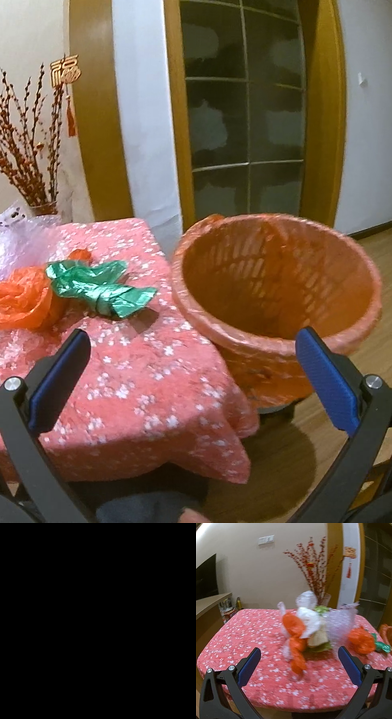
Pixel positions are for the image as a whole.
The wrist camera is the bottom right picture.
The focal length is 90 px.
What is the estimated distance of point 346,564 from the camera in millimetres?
678

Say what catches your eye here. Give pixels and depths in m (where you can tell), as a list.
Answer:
- green bag [382,645]
- wooden counter [202,609]
- orange bag [360,640]: 0.179 m
- red flowered tablecloth [251,634]: 0.298 m

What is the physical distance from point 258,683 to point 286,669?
73 millimetres

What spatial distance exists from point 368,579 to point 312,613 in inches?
53.94

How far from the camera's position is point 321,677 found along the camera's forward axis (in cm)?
17.3

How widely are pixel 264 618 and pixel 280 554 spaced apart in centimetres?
71.3

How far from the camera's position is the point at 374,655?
0.198 meters

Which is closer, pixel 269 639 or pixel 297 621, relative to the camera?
pixel 297 621

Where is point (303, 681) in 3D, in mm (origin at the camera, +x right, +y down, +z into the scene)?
(18, 129, 168)

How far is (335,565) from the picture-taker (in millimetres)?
698

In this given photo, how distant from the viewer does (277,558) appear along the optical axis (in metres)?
0.752

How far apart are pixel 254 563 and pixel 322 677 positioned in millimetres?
1072

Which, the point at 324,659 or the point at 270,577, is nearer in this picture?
the point at 324,659

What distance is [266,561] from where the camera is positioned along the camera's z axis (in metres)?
0.776

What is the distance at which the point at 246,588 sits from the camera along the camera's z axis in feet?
3.079

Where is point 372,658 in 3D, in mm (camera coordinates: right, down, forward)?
(233, 115, 189)

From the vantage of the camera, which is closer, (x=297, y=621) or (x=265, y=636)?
(x=297, y=621)

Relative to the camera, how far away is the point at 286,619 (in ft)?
0.732
